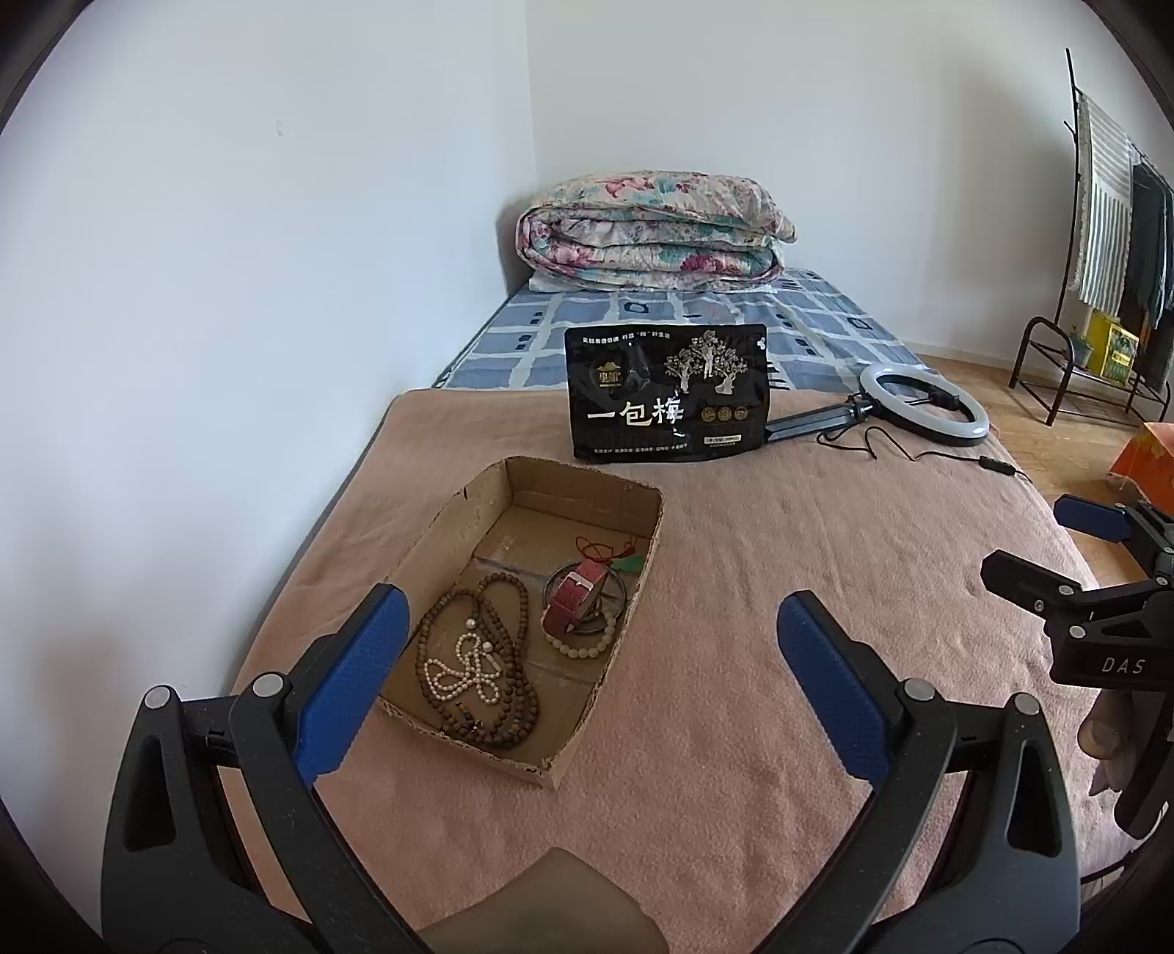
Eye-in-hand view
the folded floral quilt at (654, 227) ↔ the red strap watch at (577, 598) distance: 104.9 cm
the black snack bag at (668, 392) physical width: 16.1 cm
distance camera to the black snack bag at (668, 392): 50.8 cm
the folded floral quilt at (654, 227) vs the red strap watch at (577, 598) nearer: the red strap watch
